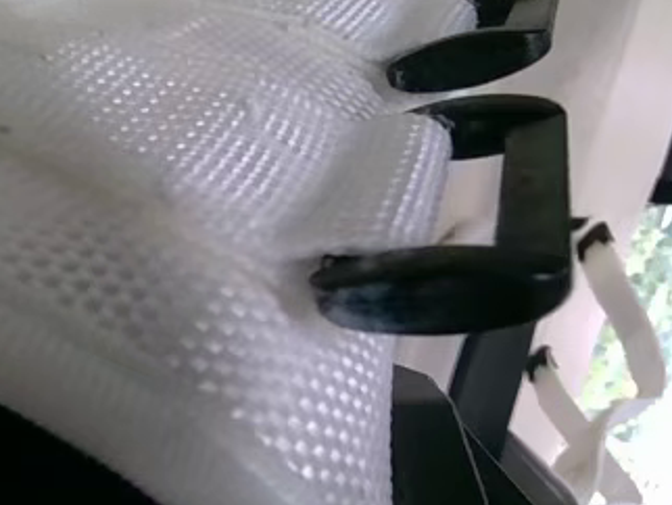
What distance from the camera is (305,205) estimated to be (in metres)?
0.065

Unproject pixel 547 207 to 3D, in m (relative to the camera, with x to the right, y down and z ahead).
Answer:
(0.016, -0.003, 0.064)

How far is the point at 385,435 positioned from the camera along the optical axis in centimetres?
6.1

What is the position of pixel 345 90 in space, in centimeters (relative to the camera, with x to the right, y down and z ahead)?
(0.1, -1.6, 8.5)

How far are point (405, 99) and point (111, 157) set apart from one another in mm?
40

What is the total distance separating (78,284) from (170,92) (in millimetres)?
25

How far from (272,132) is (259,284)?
0.068 feet

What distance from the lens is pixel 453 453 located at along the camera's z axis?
0.070 metres

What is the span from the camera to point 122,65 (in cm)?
7.5

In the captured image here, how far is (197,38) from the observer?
84 mm

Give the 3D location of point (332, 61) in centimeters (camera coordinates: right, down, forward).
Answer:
(-0.1, -2.0, 8.9)

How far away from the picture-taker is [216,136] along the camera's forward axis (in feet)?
0.222

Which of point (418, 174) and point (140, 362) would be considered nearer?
point (140, 362)

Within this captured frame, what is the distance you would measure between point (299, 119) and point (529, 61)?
0.096 ft

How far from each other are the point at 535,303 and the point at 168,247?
25mm

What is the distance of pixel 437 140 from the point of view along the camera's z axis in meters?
0.076

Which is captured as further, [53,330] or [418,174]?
[418,174]

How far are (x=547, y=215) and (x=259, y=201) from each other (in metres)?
0.021

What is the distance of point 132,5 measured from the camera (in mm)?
89

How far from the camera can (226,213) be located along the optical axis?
0.060 meters
